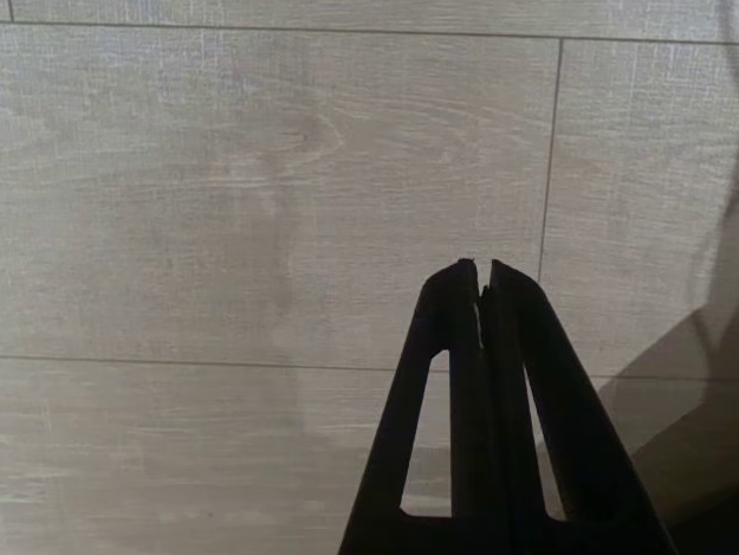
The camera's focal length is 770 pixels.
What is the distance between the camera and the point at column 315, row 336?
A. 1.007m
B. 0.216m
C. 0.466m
C. 0.466m
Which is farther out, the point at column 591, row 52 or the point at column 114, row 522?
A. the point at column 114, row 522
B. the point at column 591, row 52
A. the point at column 114, row 522
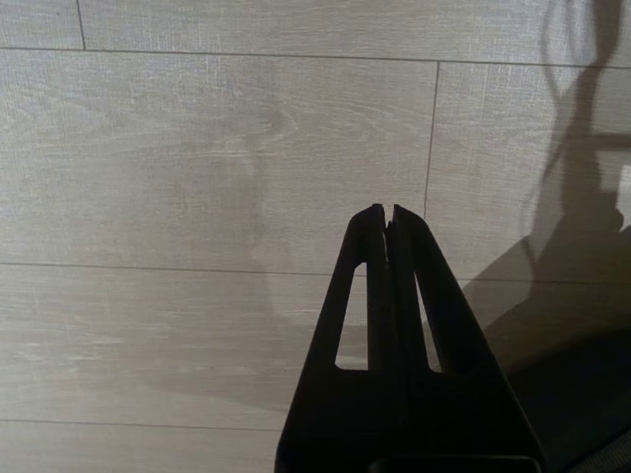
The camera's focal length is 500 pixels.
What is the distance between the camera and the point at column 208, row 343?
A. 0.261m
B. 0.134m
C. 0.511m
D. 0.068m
C. 0.511m
